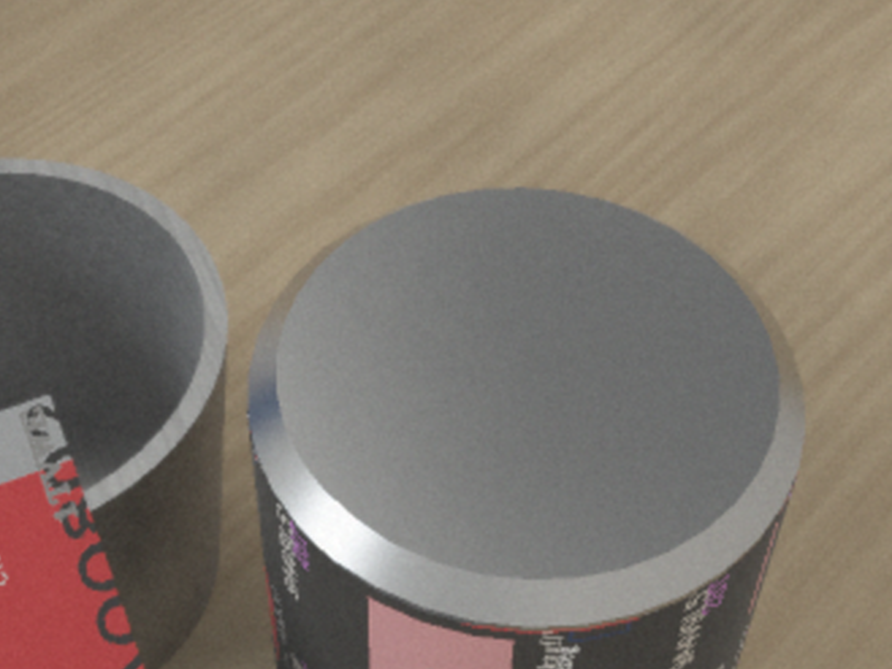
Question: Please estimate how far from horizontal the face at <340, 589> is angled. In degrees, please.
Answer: 90°

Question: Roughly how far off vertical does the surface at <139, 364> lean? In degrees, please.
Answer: 6°

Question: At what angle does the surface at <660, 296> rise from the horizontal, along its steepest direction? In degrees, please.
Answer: 0°

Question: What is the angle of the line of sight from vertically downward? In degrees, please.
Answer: 40°

